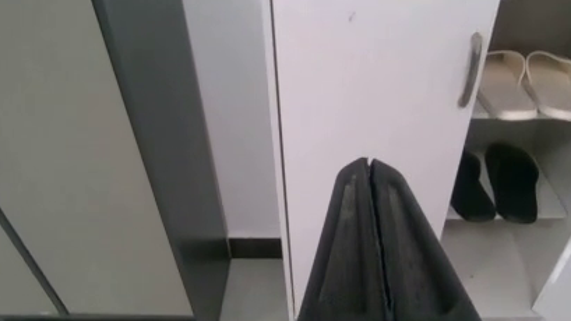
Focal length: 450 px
Q1. Gust hitting the slim vertical handle on its centre-facing side: would it move right or left in the photo?
A1. right

Q2. Does the black slipper miss out on being the less distant of it and the slim vertical handle from the lens?
A2. yes

Q3. Taking min over x of the image's centre point and the slim vertical handle, which would be picked, the centre or the object?
A3. the centre

Q4. The black slipper sits toward which compass direction, east or west, if this photo was taken with the camera level and looking north?
A4. east

